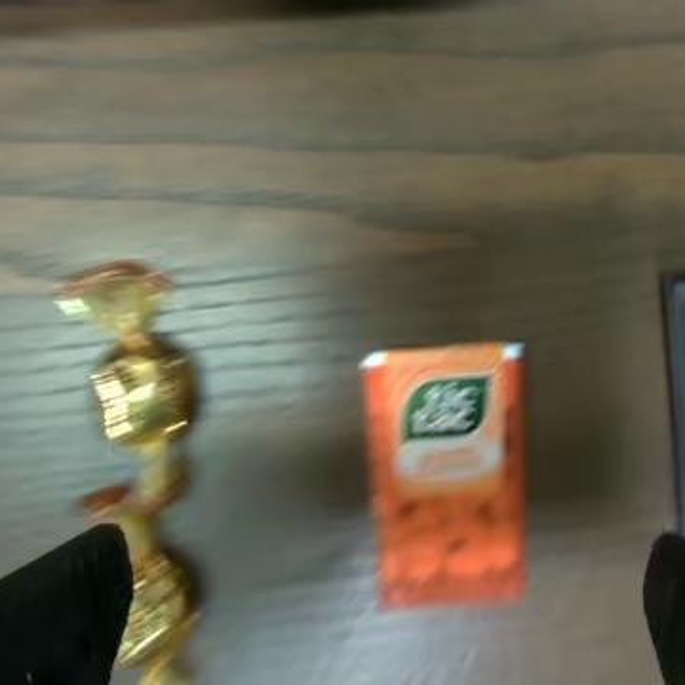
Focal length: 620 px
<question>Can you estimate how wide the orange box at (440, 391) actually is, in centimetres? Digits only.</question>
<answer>3.8</answer>
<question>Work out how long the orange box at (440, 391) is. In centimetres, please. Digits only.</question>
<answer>6.4</answer>
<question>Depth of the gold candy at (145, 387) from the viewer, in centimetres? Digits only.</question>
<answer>14.7</answer>
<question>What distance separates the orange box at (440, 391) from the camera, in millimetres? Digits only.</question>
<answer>151</answer>
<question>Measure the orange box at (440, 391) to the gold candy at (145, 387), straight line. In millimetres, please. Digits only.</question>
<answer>71</answer>
